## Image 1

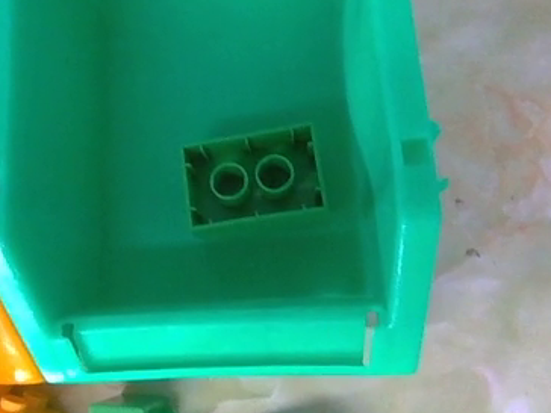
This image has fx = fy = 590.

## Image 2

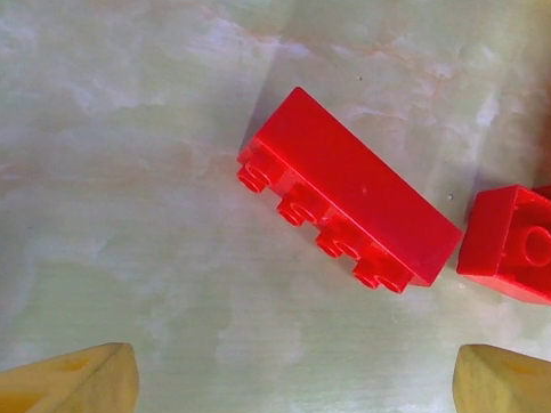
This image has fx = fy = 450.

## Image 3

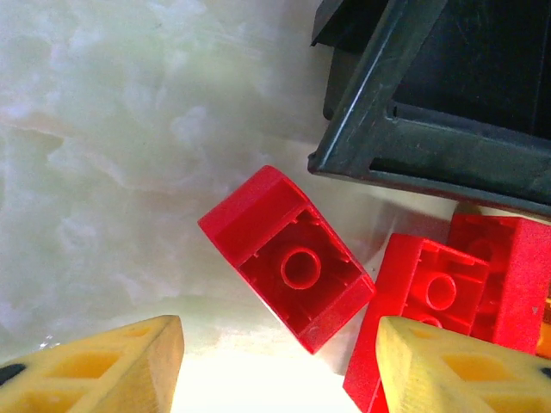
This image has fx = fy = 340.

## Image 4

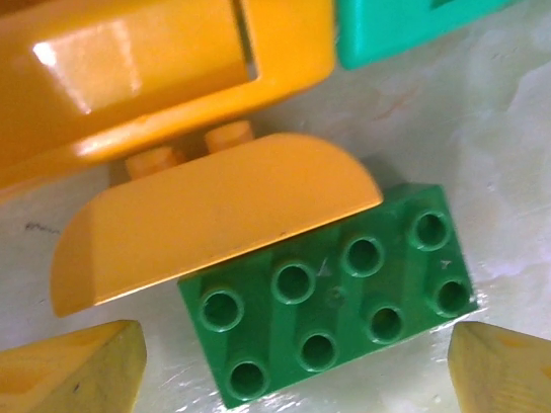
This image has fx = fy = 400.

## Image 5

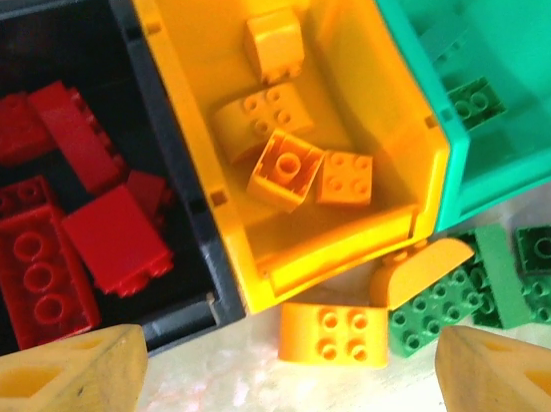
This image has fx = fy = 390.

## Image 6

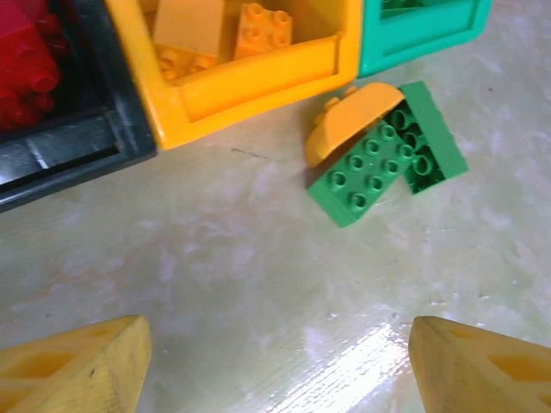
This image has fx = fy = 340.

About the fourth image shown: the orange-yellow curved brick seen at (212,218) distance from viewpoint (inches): 2.9
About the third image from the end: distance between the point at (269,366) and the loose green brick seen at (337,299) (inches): 0.8
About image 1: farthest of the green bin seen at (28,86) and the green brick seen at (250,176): green brick
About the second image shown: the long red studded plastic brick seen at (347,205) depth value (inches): 4.7
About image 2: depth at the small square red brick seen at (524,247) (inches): 5.6
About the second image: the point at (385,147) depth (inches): 6.2
